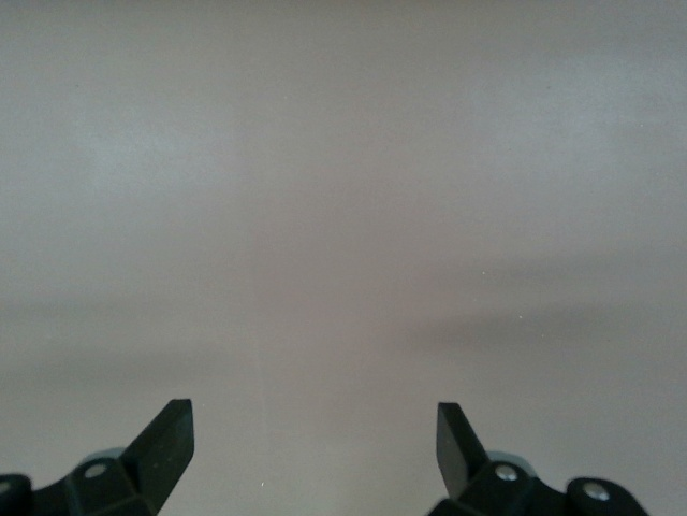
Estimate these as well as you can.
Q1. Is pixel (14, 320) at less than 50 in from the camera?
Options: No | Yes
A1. Yes

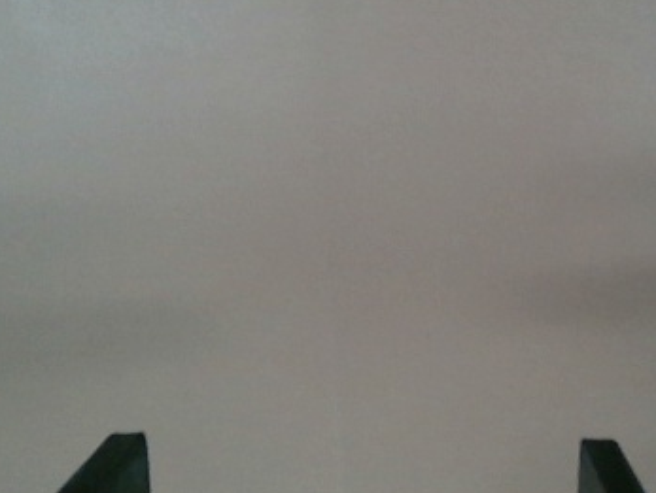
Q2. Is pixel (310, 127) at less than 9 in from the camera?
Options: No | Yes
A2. No

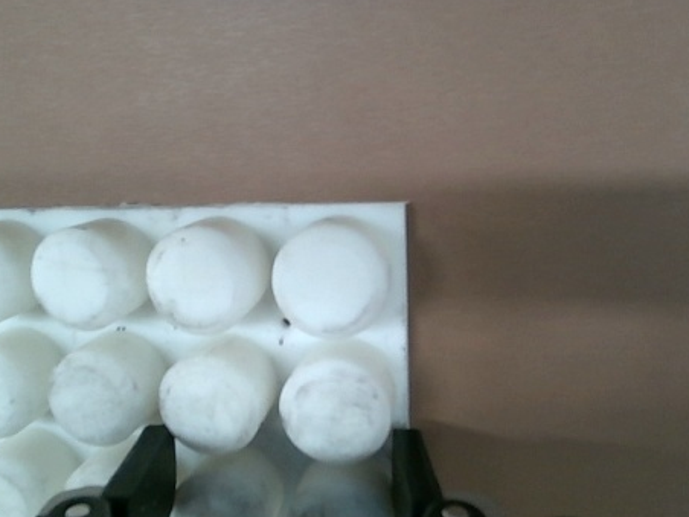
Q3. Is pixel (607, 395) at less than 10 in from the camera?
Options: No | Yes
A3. Yes

